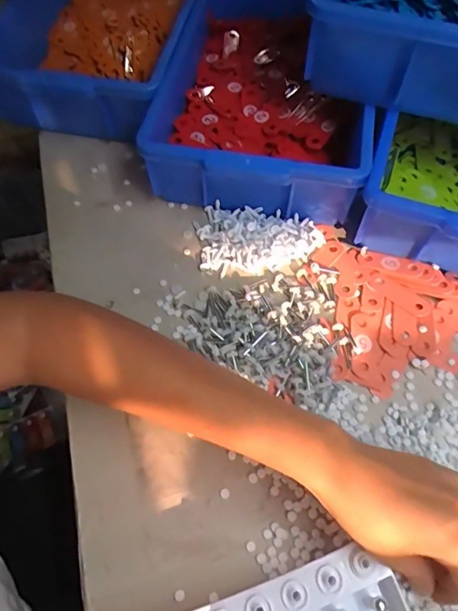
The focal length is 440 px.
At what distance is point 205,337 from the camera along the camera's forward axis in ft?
1.467

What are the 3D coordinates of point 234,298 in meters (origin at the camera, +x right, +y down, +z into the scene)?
(0.006, -0.008, 0.463)

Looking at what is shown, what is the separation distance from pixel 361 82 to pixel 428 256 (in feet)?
0.661

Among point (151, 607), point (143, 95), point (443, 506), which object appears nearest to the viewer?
point (443, 506)

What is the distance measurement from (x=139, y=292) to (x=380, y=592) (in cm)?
33.6

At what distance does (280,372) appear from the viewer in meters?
0.425

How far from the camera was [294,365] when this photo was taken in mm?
426

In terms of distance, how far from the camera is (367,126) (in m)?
0.460

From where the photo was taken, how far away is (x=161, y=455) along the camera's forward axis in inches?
15.64

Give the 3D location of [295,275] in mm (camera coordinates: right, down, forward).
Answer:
(74, -34, 487)

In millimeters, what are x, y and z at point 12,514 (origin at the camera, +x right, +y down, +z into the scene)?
(-239, 230, 495)

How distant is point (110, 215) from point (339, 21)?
1.033 feet

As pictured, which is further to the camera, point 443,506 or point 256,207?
point 256,207

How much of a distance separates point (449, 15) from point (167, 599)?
24.14 inches

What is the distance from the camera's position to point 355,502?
0.301 m

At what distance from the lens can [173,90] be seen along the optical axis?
1.628 feet

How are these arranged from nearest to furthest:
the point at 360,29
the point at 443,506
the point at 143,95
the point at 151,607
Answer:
1. the point at 443,506
2. the point at 151,607
3. the point at 360,29
4. the point at 143,95

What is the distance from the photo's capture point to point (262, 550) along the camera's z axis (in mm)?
364

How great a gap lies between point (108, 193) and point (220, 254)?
0.162m

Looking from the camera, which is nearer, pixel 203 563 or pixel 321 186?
pixel 203 563

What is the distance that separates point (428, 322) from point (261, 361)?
0.582 ft

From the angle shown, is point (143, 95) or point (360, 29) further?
point (143, 95)

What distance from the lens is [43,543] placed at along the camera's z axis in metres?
0.492
